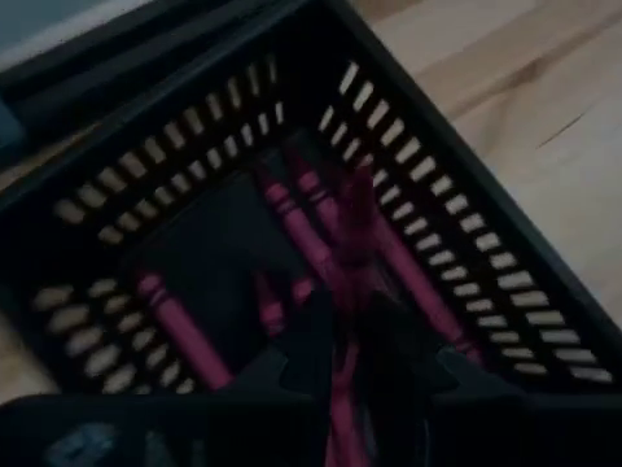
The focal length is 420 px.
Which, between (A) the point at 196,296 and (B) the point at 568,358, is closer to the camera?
(B) the point at 568,358

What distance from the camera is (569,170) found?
6.51 inches

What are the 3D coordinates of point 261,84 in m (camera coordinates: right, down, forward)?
(-0.015, -0.044, 0.124)

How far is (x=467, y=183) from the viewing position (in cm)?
10.9

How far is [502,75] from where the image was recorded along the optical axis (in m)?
0.17

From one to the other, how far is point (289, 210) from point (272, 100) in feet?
0.12

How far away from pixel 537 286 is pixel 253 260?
0.09m

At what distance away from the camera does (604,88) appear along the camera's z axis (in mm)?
172

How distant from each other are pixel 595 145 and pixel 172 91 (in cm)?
16.2

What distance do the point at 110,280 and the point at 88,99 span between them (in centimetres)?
6.0

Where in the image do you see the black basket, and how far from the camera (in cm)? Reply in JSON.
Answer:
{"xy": [442, 206], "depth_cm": 12.3}

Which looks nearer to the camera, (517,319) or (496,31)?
(517,319)

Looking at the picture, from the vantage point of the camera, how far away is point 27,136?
133mm

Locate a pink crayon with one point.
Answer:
(351, 260)

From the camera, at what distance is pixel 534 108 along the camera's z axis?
16.7 cm

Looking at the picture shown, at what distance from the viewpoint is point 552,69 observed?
0.17 meters

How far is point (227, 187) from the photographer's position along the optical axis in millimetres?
149

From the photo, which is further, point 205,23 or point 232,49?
point 205,23

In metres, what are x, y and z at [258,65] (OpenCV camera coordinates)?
(-0.015, -0.047, 0.117)
